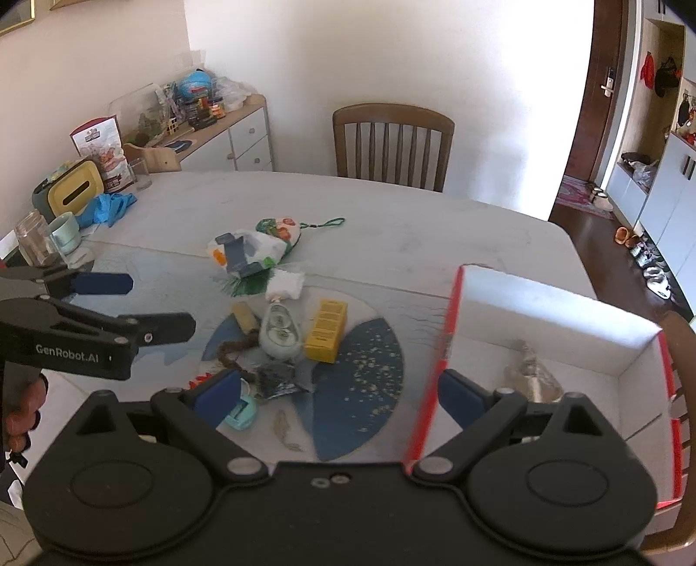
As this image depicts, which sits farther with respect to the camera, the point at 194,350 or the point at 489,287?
the point at 194,350

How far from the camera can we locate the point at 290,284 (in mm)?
431

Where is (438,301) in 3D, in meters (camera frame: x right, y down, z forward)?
(0.131, 0.007, 0.429)

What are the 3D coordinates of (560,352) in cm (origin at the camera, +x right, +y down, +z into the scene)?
(27.4, 6.9, 33.5)

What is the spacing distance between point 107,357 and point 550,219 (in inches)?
97.37

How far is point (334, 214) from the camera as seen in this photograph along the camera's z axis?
57.7cm

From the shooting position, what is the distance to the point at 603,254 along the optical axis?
5.487ft

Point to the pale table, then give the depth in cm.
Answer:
(435, 226), 54.6 cm

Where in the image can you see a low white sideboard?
(235, 134)

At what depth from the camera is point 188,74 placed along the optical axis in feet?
3.394

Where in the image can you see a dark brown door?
(607, 86)

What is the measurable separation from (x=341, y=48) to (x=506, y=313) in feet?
3.775

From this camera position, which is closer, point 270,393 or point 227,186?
point 270,393

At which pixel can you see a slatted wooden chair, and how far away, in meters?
(394, 146), 1.162 meters

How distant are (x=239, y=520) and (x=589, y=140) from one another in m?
3.355

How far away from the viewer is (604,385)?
31.1cm

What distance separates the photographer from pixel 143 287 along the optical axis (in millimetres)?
465

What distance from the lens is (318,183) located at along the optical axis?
2.172ft

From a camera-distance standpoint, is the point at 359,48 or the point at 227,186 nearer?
the point at 227,186

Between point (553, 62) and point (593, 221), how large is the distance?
172.6 cm

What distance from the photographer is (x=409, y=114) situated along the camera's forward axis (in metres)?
1.030
